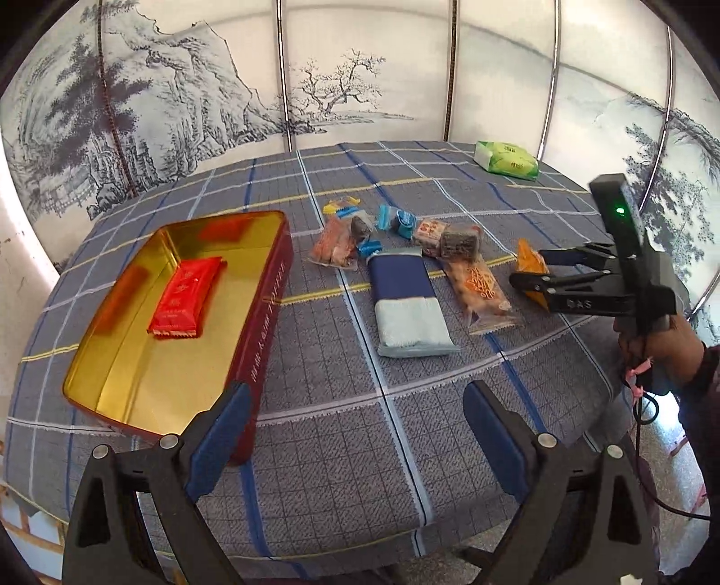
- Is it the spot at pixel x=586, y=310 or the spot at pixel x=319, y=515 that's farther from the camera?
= spot at pixel x=586, y=310
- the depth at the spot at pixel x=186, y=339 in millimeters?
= 220
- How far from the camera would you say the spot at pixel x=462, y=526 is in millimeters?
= 123
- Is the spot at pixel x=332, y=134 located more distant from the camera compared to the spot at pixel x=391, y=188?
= Yes.
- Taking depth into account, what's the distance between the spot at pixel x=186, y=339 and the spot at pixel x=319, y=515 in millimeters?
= 188
